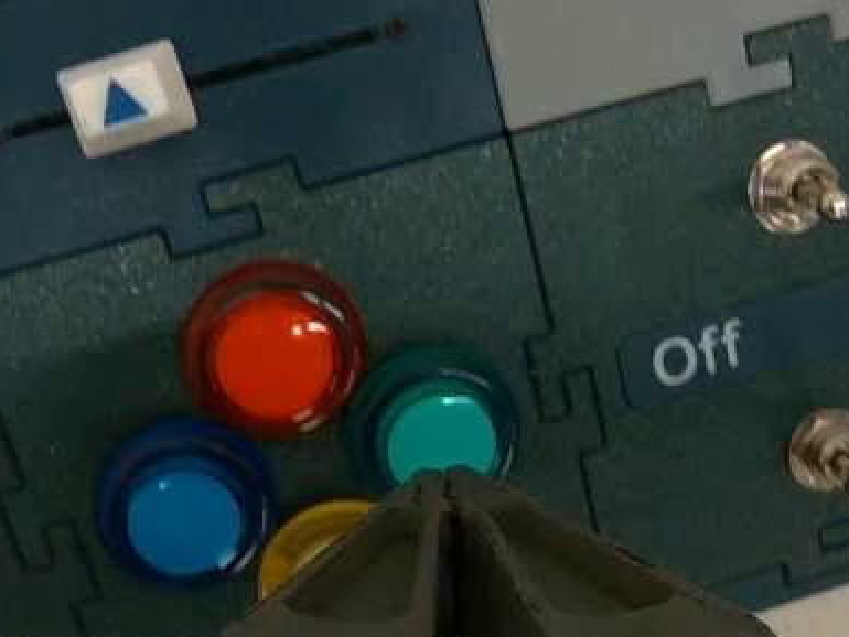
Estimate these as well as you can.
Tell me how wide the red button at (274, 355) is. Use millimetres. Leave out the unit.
32

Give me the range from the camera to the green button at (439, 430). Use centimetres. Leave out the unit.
17.0

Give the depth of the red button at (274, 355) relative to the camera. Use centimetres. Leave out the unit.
16.2

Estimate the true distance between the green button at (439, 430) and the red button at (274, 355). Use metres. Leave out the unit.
0.032

